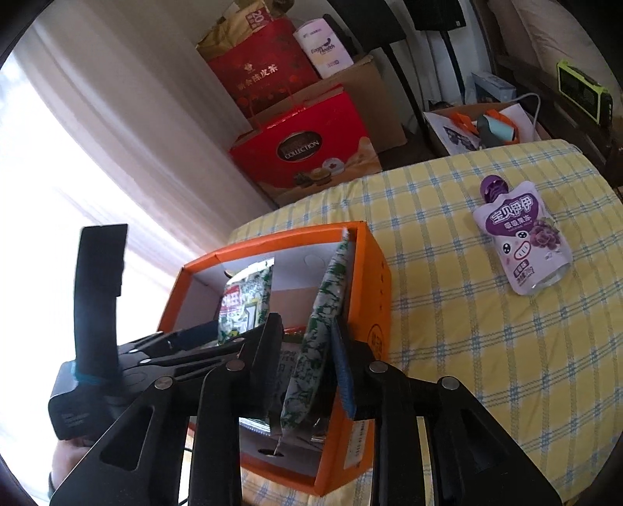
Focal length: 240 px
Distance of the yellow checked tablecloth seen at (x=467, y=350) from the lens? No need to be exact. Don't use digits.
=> Fourteen centimetres
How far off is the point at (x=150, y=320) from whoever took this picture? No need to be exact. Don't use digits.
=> Forty centimetres
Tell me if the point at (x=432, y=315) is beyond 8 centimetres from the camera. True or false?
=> True
